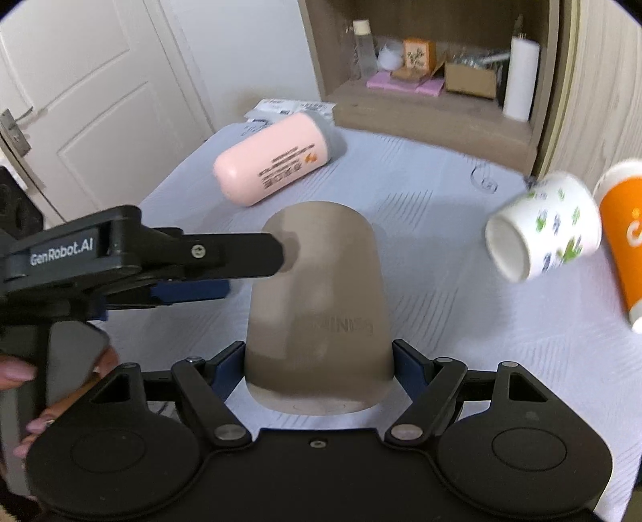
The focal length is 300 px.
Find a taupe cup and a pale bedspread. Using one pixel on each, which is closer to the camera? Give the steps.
Taupe cup: at (321, 304), depth: about 11.8 cm
Pale bedspread: at (461, 249), depth: about 21.0 cm
Compare the depths: 11.8 < 21.0
Closer: taupe cup
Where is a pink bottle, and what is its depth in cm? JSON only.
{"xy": [277, 159], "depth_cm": 25.0}
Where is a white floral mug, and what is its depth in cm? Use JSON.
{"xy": [550, 224], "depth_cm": 14.8}
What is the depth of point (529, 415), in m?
0.052
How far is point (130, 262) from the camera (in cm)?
7.6
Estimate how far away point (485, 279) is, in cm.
19.3
